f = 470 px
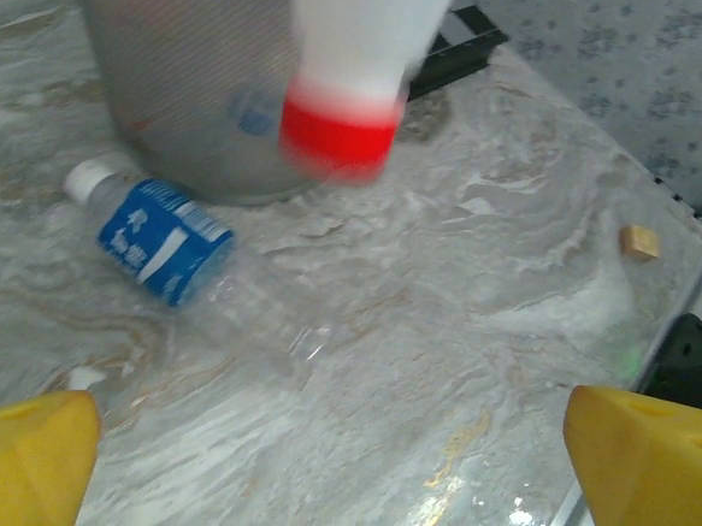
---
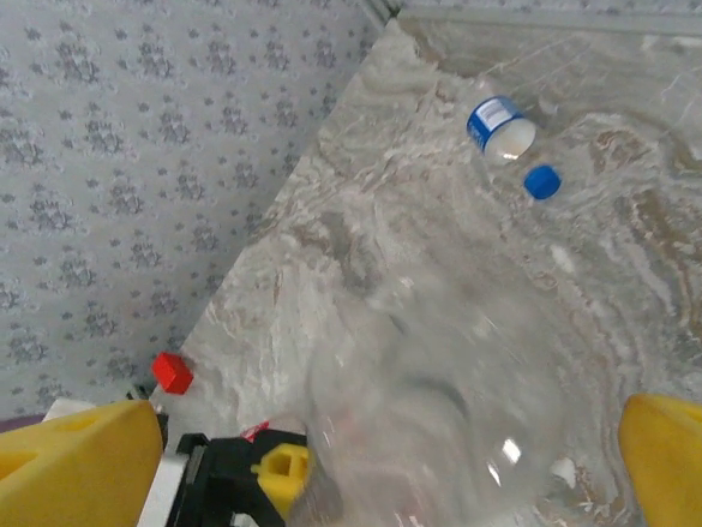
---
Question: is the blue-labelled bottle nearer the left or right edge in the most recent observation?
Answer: right

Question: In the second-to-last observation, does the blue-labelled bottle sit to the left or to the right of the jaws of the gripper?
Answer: left

